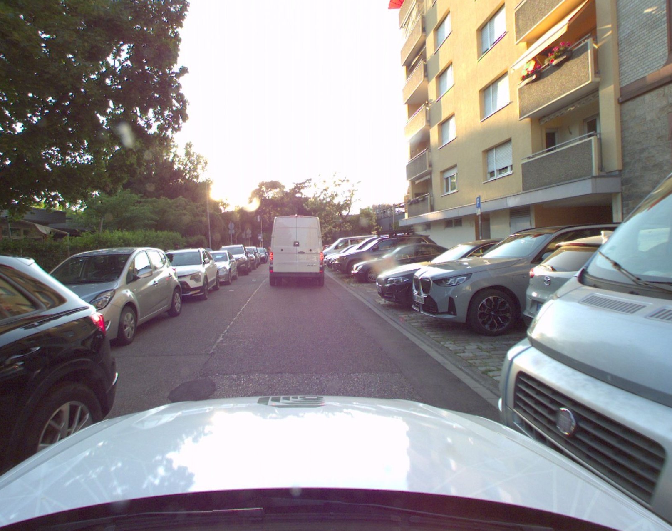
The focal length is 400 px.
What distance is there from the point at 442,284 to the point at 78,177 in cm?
1226

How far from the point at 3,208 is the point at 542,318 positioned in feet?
47.8

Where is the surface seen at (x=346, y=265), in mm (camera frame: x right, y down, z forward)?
(325, -8, 18540)

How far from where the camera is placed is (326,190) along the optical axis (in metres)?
63.9

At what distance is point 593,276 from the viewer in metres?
2.88

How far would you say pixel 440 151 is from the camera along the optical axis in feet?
79.2

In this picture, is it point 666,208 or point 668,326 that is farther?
point 666,208

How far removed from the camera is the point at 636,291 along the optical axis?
2.45 metres

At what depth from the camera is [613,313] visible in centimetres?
227

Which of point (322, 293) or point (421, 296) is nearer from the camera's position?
point (421, 296)

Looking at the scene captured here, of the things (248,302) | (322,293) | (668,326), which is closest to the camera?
(668,326)

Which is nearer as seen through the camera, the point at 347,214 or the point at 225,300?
the point at 225,300

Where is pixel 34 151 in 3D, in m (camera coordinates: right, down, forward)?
(-7.47, -2.75, 8.93)

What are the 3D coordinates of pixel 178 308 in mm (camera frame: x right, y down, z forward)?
(-3647, 972, 8896)

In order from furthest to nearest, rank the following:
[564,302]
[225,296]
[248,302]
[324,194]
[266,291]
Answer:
[324,194]
[266,291]
[225,296]
[248,302]
[564,302]

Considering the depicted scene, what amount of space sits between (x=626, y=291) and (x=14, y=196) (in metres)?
14.9

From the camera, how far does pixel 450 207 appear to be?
75.9ft

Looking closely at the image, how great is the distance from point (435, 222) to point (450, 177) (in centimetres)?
335

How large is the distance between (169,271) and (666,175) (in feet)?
26.9

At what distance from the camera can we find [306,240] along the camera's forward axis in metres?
14.1

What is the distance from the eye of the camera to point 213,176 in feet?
212

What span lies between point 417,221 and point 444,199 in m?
3.16

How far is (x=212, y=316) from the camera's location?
8497mm
